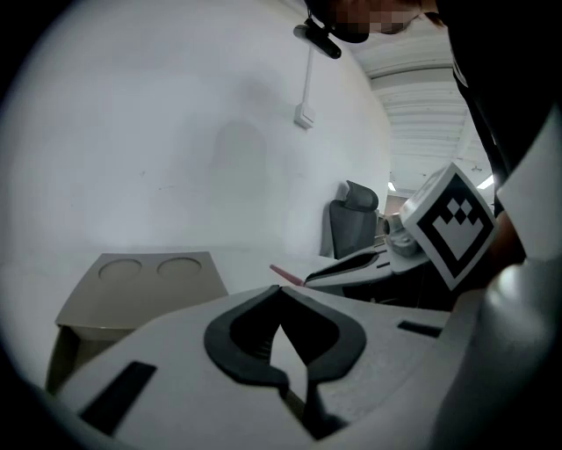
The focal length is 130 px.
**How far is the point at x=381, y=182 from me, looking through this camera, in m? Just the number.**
1.472

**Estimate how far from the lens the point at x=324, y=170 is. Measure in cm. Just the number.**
68.5

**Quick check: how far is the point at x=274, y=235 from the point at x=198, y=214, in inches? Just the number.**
12.5

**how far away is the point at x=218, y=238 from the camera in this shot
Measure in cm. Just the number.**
42.5

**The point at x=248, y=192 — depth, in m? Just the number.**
0.457

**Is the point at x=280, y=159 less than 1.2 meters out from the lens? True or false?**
True

